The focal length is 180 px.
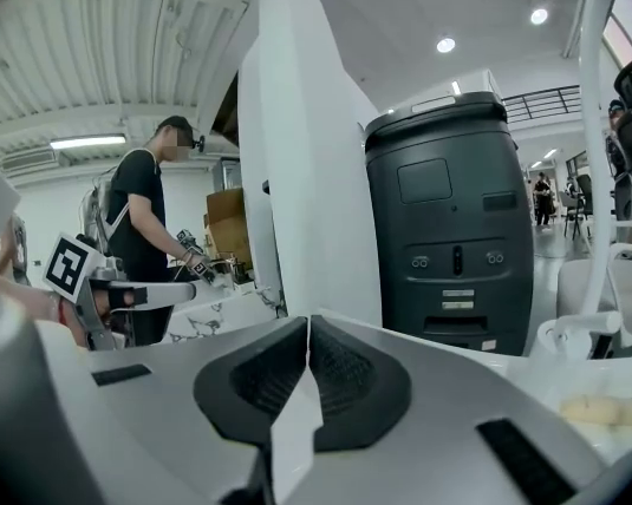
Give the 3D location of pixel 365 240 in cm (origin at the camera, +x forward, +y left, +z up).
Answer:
(52.3, -14.9, 3.6)

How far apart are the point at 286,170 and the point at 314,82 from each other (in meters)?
0.30

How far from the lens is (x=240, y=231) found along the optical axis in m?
1.39

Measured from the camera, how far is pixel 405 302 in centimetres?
58.6

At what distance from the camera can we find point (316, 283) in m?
0.45

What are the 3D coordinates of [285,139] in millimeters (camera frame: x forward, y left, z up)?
(428, 84, 309)

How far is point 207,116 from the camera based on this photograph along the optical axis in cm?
168.6

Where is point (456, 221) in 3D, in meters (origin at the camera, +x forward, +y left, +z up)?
(0.450, -0.422, 0.085)

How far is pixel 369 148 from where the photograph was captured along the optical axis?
22.24 inches

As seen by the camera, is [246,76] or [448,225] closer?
[448,225]

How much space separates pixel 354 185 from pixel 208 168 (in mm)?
3668

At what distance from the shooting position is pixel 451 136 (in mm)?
400

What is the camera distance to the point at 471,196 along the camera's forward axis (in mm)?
411

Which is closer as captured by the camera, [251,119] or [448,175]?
[448,175]

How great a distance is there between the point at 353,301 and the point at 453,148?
0.55m

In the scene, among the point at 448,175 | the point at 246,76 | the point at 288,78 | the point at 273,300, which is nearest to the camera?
the point at 288,78

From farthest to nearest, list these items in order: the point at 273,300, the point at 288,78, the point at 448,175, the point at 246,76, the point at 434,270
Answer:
the point at 246,76 > the point at 273,300 > the point at 434,270 > the point at 448,175 > the point at 288,78

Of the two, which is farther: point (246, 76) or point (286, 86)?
point (246, 76)

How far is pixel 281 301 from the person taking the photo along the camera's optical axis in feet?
2.29

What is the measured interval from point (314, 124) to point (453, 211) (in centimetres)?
47.2

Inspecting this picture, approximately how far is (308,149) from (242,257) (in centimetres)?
120.9

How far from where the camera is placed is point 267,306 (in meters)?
0.66

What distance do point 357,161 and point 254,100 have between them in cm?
145.5
